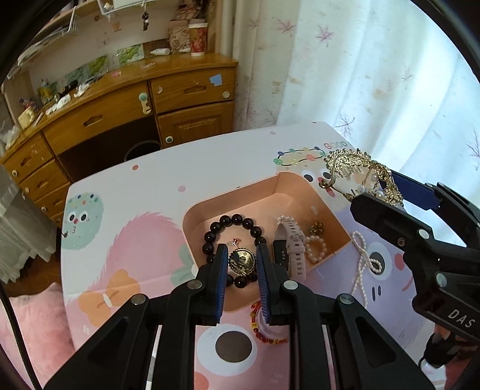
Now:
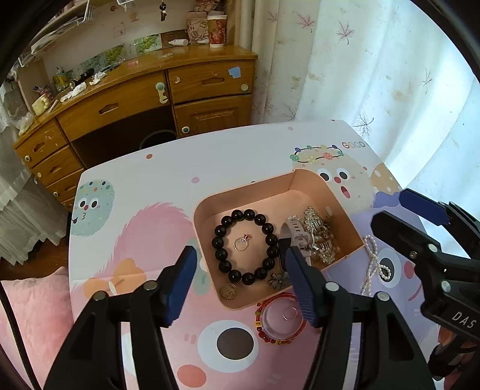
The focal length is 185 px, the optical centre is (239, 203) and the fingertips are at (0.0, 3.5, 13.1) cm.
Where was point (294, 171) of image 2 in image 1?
[278, 174]
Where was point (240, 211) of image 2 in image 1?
[228, 216]
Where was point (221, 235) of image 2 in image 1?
[211, 240]
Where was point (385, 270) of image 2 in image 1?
[375, 263]
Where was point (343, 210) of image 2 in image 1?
[328, 209]
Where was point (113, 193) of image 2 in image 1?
[102, 206]
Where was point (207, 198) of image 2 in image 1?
[195, 206]
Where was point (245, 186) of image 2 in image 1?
[231, 192]
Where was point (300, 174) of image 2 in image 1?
[284, 177]
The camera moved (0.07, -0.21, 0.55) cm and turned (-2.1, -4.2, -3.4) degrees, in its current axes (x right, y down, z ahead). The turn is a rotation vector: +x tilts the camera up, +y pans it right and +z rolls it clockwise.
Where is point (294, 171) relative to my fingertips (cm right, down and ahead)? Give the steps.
Same point in image 1: (278, 174)
Lens distortion: small
Without the rotation = (278, 174) rotated by (2.1, 4.2, 3.4) degrees = (295, 169)
Parallax in y = 169 - 171 = -2 px, too small to triangulate
Depth ≈ 23.8 cm
Right of the camera ≈ 7.5 cm
Down from the camera ≈ -4.2 cm
From the fingertips = (right, down, depth) - fingertips = (7.5, -4.2, 23.8) - (0.0, 3.5, 13.1) = (7.5, -7.7, 10.7) cm
Is that point where the fingertips would close? no
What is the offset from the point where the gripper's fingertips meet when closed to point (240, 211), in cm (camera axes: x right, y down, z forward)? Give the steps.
Same point in image 1: (228, 216)
Lens distortion: small
Without the rotation = (228, 216) rotated by (2.1, 4.2, 3.4) degrees = (241, 209)
Parallax in y = 209 - 211 = -2 px, too small to triangulate
Depth ≈ 23.8 cm
Right of the camera = (x - centre x) · depth / focal length = (240 - 239) · 23.8 / 185 = 0.1 cm
Down from the camera = (y - centre y) · depth / focal length = (211 - 203) · 23.8 / 185 = 1.0 cm
From the fingertips = (right, down, depth) - fingertips = (0.1, 1.0, 23.8) - (0.0, 3.5, 13.1) = (0.1, -2.5, 10.7) cm
Is that point where the fingertips would close? no
